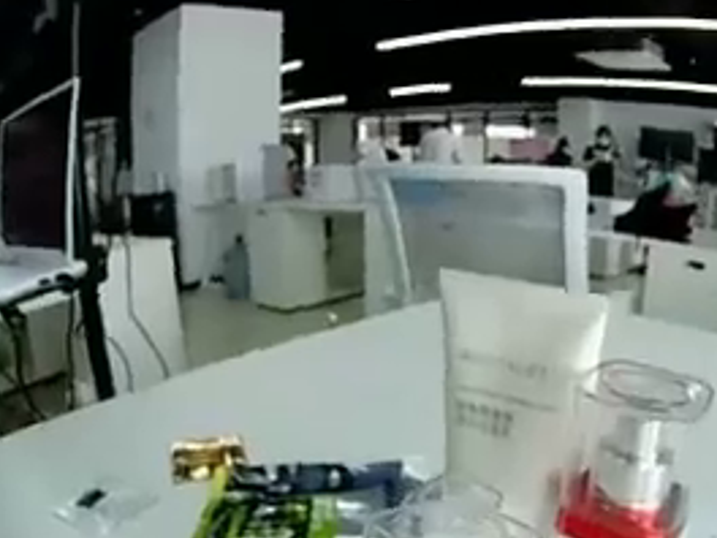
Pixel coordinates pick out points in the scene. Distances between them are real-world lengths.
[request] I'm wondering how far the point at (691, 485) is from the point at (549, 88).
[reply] That's roughly 5.93 m.
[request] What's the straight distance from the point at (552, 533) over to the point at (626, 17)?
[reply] It comes to 5.20 m.
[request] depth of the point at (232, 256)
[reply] I'd say 4.37 m.
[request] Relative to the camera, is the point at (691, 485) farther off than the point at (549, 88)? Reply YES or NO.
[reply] NO
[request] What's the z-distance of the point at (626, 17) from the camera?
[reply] Looks like 4.27 m.
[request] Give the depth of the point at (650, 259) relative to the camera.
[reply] 1.96 m or so.
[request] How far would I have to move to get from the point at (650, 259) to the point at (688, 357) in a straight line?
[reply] 1.46 m or so.
